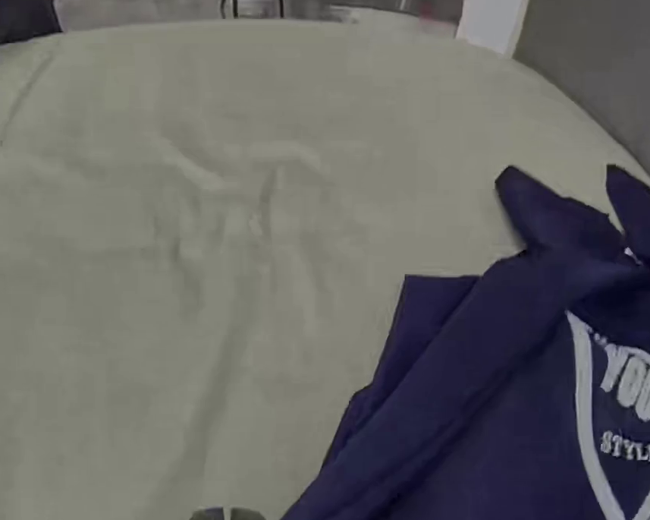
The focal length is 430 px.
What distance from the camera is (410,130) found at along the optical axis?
0.553m

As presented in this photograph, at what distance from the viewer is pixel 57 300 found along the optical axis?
0.273 m

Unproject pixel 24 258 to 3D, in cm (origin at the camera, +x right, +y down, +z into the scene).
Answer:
(-24.3, -1.0, 29.5)

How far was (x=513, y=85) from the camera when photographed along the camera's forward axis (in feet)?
2.771

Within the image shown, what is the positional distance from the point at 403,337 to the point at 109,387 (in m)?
0.198

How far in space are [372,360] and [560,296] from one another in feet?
0.507

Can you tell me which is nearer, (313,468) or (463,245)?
(313,468)

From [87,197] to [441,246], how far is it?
12.86 inches

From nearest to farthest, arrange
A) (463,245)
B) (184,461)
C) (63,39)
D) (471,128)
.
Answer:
(184,461), (463,245), (471,128), (63,39)

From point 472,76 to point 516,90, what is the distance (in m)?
0.100

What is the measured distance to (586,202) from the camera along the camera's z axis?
0.535 meters

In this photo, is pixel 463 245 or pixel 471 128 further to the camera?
pixel 471 128

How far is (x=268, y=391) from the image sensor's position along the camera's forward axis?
0.258m

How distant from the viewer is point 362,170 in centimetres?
45.6

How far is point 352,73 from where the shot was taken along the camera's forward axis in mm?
676

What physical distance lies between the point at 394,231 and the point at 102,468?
30.3cm

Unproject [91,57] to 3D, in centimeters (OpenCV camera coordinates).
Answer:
(-38.4, -37.9, 64.2)

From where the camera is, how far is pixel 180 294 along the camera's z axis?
297mm

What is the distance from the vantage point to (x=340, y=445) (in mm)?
241

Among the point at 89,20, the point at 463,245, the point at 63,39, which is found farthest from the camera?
the point at 89,20

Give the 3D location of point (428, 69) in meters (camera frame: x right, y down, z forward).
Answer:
(0.208, -0.363, 0.778)

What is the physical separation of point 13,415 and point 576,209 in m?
0.527

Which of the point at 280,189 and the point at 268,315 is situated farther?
the point at 280,189
